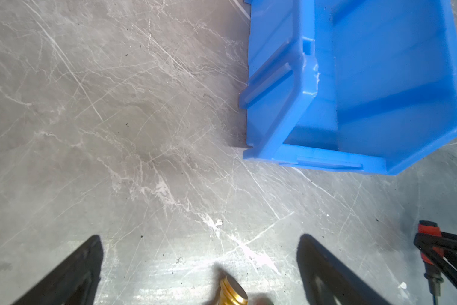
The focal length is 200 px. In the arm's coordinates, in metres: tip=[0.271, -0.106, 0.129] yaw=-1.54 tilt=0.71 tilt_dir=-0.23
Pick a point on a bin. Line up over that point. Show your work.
Bin: at (353, 99)
Where the gripper would land: (175, 211)
Offset right in the image: about 0.213 m
Offset up in the image: about 0.120 m
Image right, in the arm's axes = (cos(yaw), sin(yaw)) = (cos(-1.54), sin(-1.54)) = (0.031, -1.000)
Image up, in the arm's axes = (-sin(yaw), cos(yaw)) = (1.000, 0.031)
Move = offset right * image right + offset up * image up = 0.213 * (0.031, -1.000) + 0.120 * (1.000, 0.031) = (0.127, -0.209) m
Goal = tip + move = (0.271, -0.106) + (0.127, -0.209) = (0.398, -0.315) m
Distance to move = sqrt(0.127^2 + (-0.209)^2) = 0.245 m
Lined up to begin with (within 0.02 m)? 0.245 >= 0.02, so no
